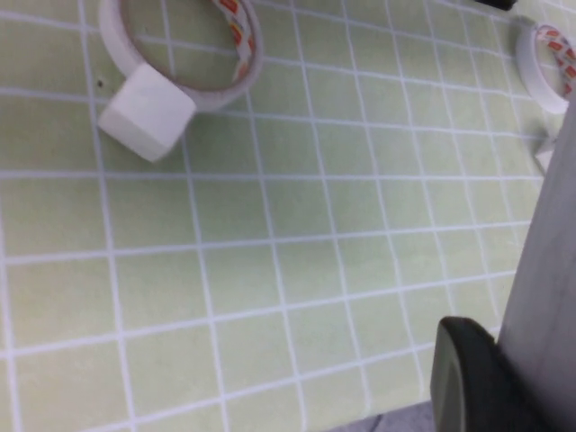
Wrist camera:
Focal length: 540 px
How far is the white cube at (147,112) from where the picture was taken?
A: 5.7 centimetres B: 12.4 centimetres C: 27.2 centimetres
Answer:
C
Would you say the surface at (299,301) sits under 80 centimetres away from the camera?
A: Yes B: No
Answer:
A
What's the depth to the surface at (22,192)?
A: 37.8 centimetres B: 81.3 centimetres C: 25.8 centimetres D: 55.5 centimetres
Answer:
C
Need depth of the surface at (514,193) from the camera.
A: 106.3 centimetres B: 51.0 centimetres
Answer:
B
Depth to the surface at (51,56), please.
A: 41.9 centimetres B: 28.3 centimetres
Answer:
B
